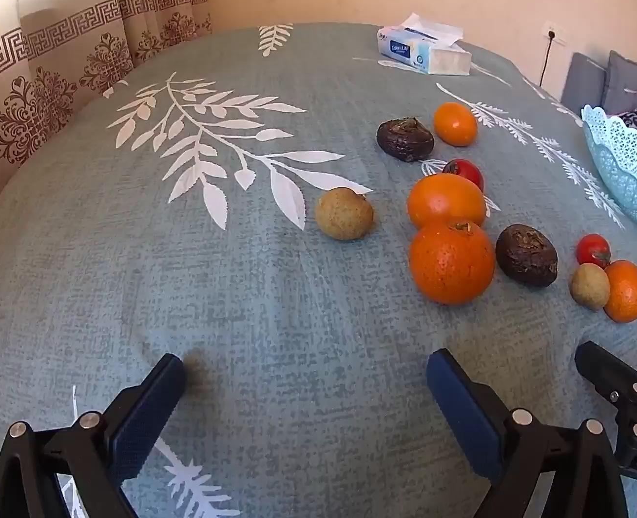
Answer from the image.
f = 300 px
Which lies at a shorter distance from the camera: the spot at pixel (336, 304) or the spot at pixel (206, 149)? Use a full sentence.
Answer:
Of the spot at pixel (206, 149) and the spot at pixel (336, 304), the one nearer the lens is the spot at pixel (336, 304).
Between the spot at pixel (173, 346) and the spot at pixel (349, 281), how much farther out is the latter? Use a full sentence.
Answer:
From the viewpoint, the spot at pixel (349, 281) is farther than the spot at pixel (173, 346) by approximately 2.3 cm.
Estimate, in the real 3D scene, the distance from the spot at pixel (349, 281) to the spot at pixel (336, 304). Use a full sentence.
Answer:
Between the spot at pixel (349, 281) and the spot at pixel (336, 304), the distance is 1.3 cm.
